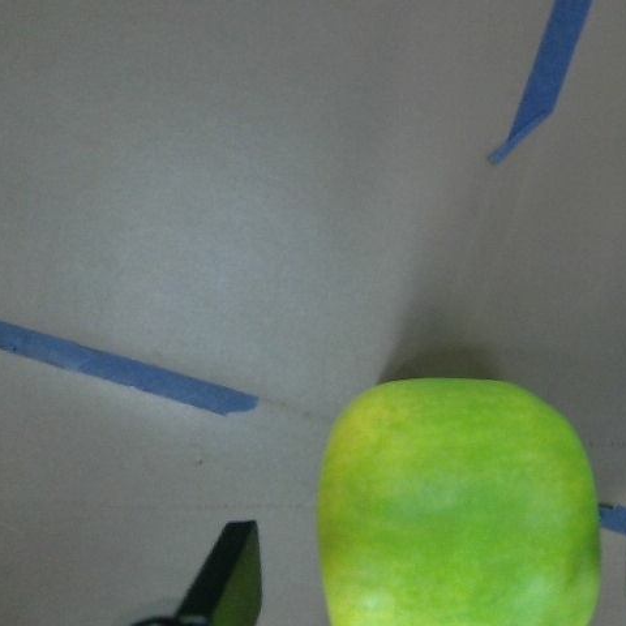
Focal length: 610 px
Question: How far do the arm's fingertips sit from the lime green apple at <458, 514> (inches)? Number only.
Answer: 1.2

